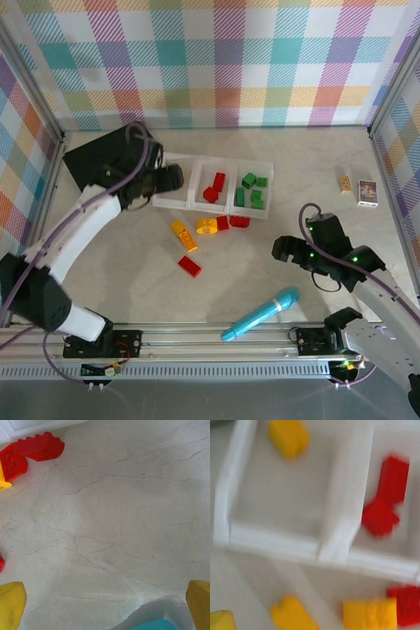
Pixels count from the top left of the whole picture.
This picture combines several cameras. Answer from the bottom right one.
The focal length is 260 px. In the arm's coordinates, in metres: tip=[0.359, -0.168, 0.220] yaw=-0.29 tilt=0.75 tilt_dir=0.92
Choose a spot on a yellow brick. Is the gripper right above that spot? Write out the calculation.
Yellow brick: pixel (288, 433)
Where the gripper would land: (271, 601)
Gap right in the picture ~ 0.006 m
Gap up in the picture ~ 0.182 m
Picture right, in the arm's axes = (cos(yaw), sin(yaw)) = (cos(-0.29), sin(-0.29)) = (0.958, -0.286)
Picture up, in the arm's axes = (-sin(yaw), cos(yaw)) = (0.286, 0.958)
Move = gap right * picture right + gap up * picture up = 0.006 * (0.958, -0.286) + 0.182 * (0.286, 0.958) = (0.058, 0.173) m
Target = tip + move = (0.359, -0.168) + (0.058, 0.173) = (0.417, 0.005) m
Length of the move = sqrt(0.058**2 + 0.173**2) = 0.182 m
Lined up (within 0.02 m)? 0.182 >= 0.02, so no
